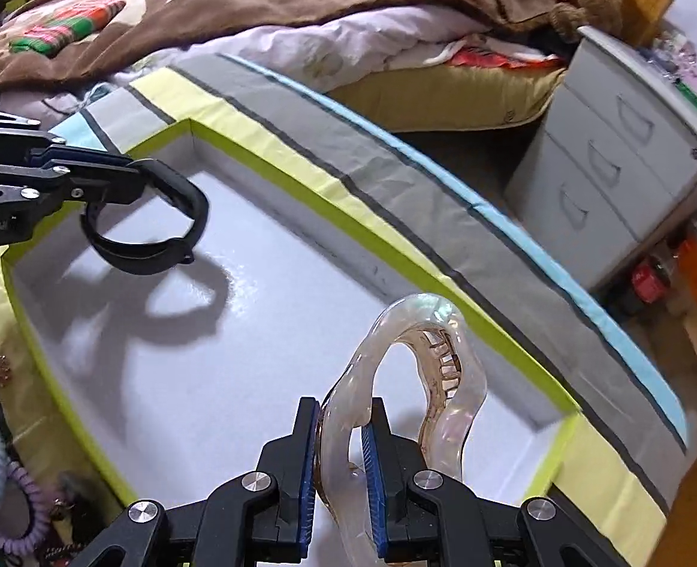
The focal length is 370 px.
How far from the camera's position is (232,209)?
0.21 metres

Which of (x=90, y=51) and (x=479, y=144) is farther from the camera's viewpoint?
(x=479, y=144)

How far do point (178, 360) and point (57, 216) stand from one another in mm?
120

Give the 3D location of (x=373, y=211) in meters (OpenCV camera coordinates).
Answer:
(0.015, -0.044, 0.224)

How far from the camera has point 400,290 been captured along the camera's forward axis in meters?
0.18

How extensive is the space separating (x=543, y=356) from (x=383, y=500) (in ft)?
0.51

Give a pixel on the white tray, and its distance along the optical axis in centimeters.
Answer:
(270,344), 16.9 centimeters

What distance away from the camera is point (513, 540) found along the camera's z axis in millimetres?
58

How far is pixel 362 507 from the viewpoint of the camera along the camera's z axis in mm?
95

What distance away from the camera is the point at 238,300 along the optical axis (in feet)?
0.58

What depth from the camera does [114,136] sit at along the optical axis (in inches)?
9.59

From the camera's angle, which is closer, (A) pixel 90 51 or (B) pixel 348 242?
(B) pixel 348 242

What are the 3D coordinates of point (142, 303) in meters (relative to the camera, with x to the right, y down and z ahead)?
(-0.106, 0.008, 0.170)

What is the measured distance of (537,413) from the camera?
0.16 meters

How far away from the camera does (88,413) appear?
0.14 metres

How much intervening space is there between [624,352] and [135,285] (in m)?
0.30

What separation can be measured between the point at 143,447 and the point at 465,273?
0.19 metres
